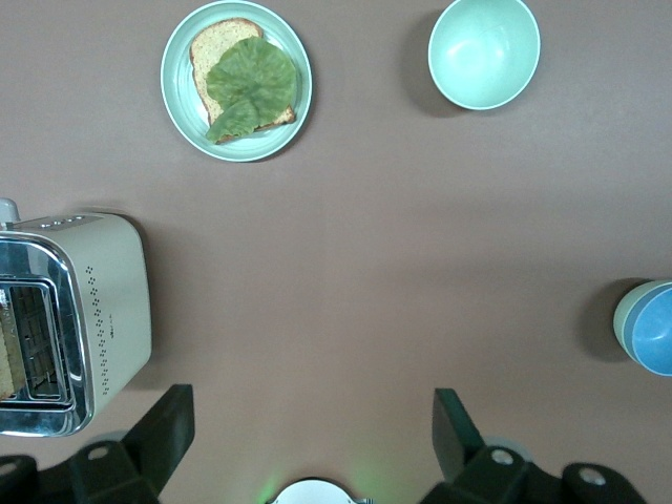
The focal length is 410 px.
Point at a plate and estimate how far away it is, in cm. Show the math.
Pixel: (185, 109)
Endpoints: (161, 80), (311, 80)
Size in the image = 311 - 161 = 150 px
Real size ≈ 19.8 cm
Depth = focal length * real size / size in the image = 410 * 19.8 / 150 = 54.1 cm
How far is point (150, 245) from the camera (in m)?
0.61
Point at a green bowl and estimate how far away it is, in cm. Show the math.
Pixel: (484, 41)
Endpoints: (428, 55), (539, 55)
Size in the image = 539 - 428 = 111 px
Real size ≈ 13.5 cm
Depth = focal length * real size / size in the image = 410 * 13.5 / 111 = 49.9 cm
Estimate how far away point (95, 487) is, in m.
0.09
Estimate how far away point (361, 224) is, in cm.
59.5
